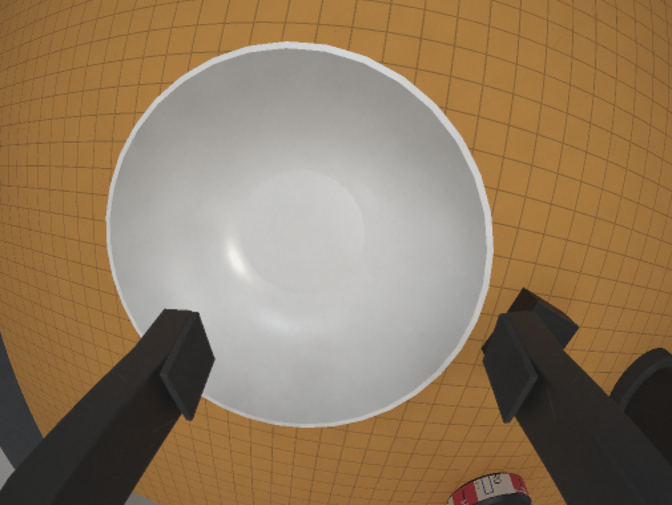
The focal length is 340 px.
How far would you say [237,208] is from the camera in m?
0.197

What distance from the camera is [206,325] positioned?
0.632 ft

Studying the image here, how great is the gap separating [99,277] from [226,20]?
217mm

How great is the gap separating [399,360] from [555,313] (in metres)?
0.104

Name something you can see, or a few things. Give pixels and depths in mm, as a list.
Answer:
- bowl (304, 231): 198 mm

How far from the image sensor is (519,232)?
0.189 m

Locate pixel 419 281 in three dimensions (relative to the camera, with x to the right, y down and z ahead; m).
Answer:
(0.046, 0.016, 0.178)

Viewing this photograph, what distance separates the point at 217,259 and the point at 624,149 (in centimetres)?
28.7

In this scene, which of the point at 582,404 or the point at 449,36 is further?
the point at 449,36

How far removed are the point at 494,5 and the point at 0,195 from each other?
459 millimetres

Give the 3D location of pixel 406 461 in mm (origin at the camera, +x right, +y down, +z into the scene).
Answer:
(61, 183, 250)

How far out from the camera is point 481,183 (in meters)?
0.123

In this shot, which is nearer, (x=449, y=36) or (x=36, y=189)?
(x=449, y=36)

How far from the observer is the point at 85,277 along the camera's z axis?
0.756ft

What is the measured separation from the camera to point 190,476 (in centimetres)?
29.0

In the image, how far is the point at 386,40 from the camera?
0.544 feet

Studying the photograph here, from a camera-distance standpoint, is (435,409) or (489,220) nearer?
(489,220)

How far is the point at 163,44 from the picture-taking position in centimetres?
17.5
